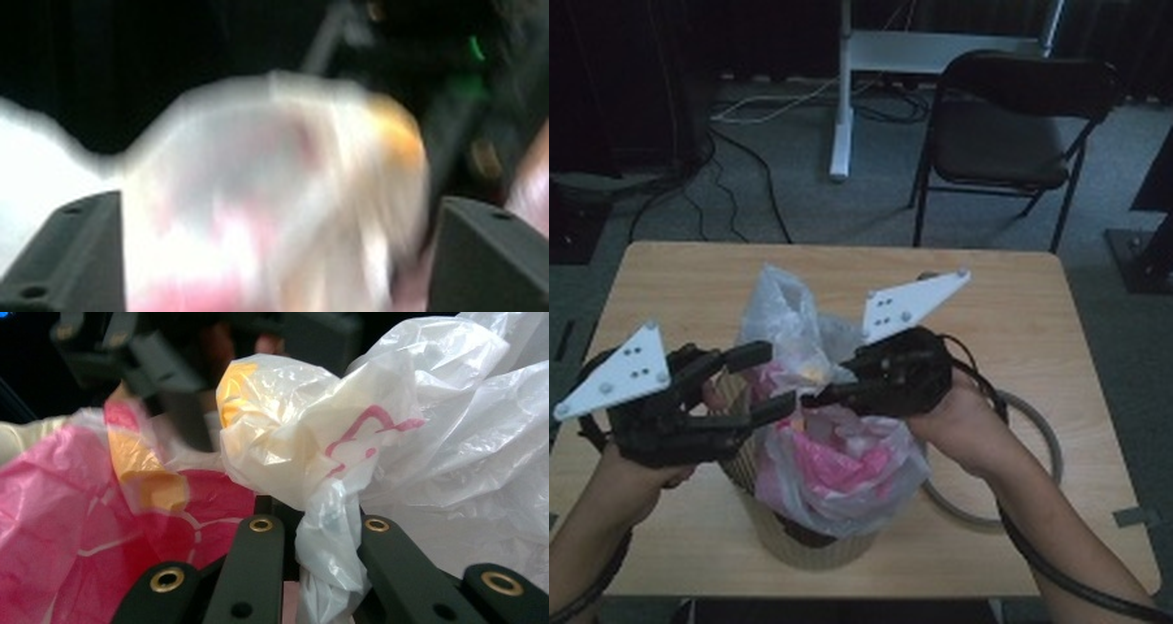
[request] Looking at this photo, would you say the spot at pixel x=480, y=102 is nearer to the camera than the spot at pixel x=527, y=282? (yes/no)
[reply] No
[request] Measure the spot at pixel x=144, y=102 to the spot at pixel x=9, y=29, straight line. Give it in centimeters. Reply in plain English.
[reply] Straight line: 48.3 centimetres.
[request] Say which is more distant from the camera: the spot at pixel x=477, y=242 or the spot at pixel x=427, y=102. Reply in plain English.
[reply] the spot at pixel x=427, y=102
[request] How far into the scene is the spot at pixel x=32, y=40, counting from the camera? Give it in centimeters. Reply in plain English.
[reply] Close to 171.1 centimetres.
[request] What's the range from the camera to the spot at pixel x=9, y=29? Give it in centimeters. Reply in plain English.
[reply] 174.6 centimetres from the camera.
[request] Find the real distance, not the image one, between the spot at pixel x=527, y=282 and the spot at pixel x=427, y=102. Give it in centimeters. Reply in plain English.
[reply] Straight line: 11.6 centimetres.
